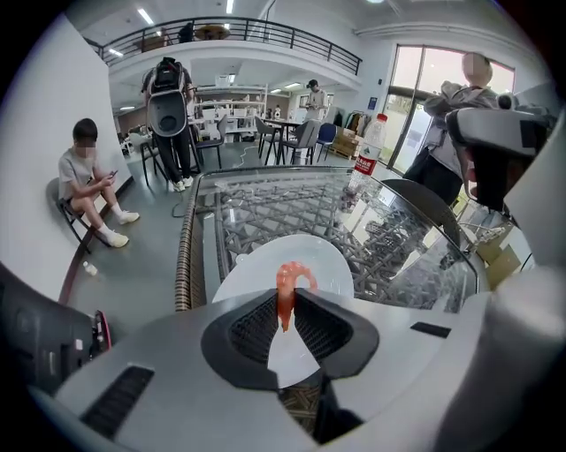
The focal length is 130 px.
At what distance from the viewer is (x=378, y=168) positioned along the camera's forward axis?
3286mm

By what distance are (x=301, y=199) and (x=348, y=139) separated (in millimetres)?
3931

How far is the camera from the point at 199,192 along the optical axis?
0.26 m

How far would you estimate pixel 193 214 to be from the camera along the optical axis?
20.2cm

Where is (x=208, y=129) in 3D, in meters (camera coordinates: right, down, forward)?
(-1.970, -2.522, 2.790)

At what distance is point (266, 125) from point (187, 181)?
133.9 centimetres

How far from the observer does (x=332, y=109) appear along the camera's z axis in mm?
3914

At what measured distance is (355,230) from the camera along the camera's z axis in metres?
0.25

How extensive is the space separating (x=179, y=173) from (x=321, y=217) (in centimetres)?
165.9

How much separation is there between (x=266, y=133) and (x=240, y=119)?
2.07 meters

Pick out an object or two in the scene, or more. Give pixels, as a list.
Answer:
- railed mezzanine (248, 31)

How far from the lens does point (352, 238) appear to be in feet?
0.76

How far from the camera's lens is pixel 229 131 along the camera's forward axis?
300.4cm

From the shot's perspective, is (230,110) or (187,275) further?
(230,110)

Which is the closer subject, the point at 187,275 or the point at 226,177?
the point at 187,275

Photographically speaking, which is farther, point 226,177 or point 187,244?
point 226,177

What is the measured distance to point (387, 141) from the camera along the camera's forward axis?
123.33 inches

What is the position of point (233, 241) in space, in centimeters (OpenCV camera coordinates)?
(-7.4, 2.4, 19.3)
